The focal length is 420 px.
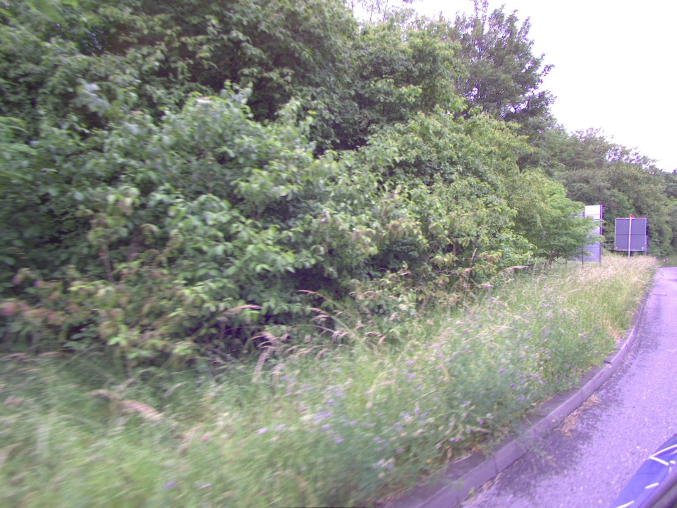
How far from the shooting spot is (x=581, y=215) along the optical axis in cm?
1814

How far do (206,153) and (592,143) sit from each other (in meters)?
61.8

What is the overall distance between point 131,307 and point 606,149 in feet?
223

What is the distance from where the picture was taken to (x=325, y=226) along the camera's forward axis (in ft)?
13.8

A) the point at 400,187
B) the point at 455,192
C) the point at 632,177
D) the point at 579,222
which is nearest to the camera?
the point at 400,187

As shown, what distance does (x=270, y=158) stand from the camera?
391 cm

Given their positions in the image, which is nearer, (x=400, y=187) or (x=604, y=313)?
(x=400, y=187)

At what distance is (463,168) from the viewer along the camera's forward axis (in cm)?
774

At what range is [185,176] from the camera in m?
4.03

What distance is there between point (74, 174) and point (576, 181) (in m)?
56.2

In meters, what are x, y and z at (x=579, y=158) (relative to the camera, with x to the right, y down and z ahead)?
(31.51, -12.07, 55.77)

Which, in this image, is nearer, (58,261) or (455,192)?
(58,261)

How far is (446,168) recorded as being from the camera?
23.7 feet

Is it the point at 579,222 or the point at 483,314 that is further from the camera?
the point at 579,222

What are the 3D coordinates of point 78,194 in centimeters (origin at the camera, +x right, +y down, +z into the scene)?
(-233, -51, 370)

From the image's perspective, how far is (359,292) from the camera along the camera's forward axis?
477 cm

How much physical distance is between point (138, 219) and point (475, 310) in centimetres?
578

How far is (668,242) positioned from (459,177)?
76086 mm

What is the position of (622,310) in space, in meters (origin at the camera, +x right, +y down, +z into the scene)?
(5.32, 1.02, 8.05)

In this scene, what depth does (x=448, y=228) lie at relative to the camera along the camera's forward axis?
6.06m

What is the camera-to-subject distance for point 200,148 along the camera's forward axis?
3874 millimetres

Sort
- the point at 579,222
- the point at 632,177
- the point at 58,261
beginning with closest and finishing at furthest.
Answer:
the point at 58,261 → the point at 579,222 → the point at 632,177

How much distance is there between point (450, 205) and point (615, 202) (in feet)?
172
